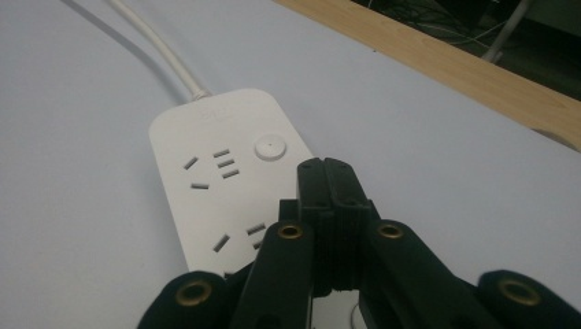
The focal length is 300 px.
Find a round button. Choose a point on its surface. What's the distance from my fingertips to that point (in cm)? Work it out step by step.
Where the fingertips would meet: at (313, 181), depth ≈ 11.2 cm
Round button: at (269, 147), depth ≈ 13.9 cm
Forward = object depth - fingertip depth = 13.9 - 11.2 = 2.7 cm
Right of the fingertips ≈ -1.9 cm
Down from the fingertips ≈ -1.4 cm
Total distance = sqrt(forward^2 + right^2 + down^2) = sqrt(2.7^2 + (-1.9)^2 + (-1.4)^2) = 3.6 cm
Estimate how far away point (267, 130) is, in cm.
14.7
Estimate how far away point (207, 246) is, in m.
0.11
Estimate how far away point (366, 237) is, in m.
0.07
